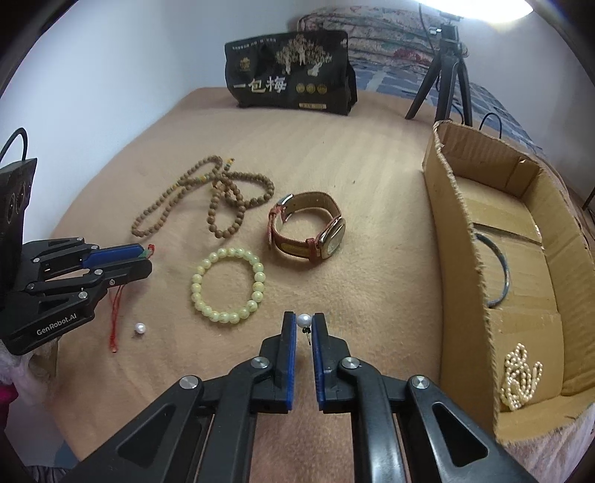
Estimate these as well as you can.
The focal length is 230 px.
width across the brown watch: 2 inches.
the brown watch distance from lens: 6 inches.
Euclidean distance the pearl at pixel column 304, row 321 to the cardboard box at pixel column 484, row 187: 10 inches.
